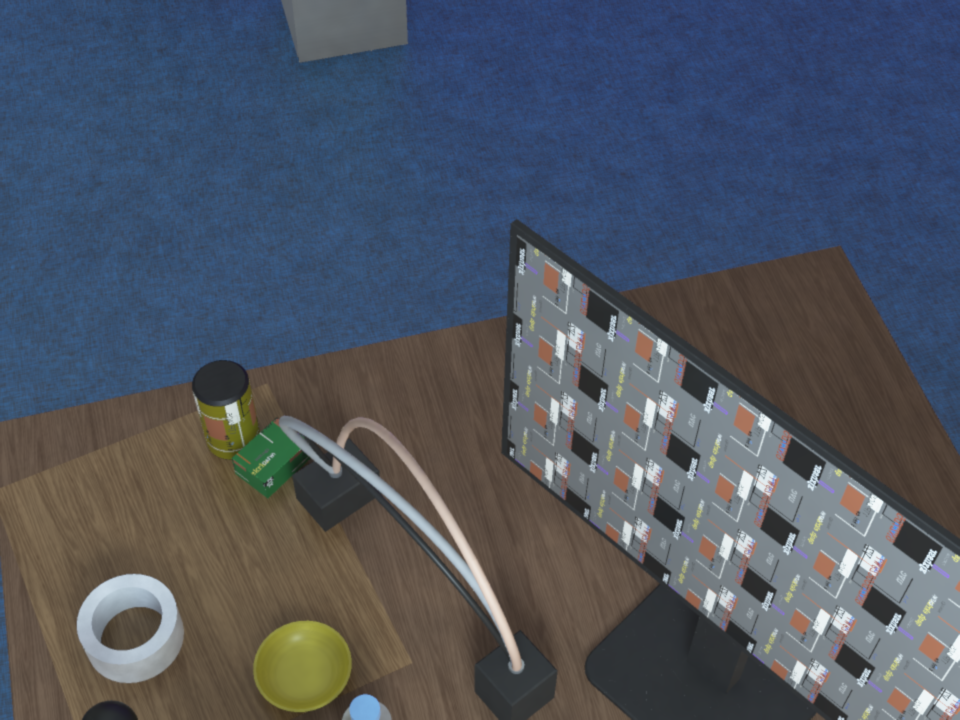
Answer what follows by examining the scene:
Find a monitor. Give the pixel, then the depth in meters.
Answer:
(722, 521), 1.287 meters

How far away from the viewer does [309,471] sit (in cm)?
163.1

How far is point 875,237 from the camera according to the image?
119.29 inches

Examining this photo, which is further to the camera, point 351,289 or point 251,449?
point 351,289

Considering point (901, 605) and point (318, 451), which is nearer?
point (901, 605)

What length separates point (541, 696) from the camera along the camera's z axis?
149.0 centimetres

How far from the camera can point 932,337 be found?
2868 millimetres

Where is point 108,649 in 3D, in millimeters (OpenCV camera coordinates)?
(-398, 310, 1504)

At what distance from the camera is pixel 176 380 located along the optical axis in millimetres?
2785

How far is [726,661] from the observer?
1473mm

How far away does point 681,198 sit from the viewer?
3.093 metres

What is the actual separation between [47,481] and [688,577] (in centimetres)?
78.4

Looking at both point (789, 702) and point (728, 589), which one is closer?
point (728, 589)

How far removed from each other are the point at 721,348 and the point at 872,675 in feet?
2.083

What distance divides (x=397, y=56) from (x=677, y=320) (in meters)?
1.724

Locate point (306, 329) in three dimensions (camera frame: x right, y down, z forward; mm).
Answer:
(-354, -62, 2865)

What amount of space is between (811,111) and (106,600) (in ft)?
7.371

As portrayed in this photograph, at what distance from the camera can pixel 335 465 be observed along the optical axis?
5.279ft

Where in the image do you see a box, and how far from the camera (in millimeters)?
(269, 460), 1662 millimeters
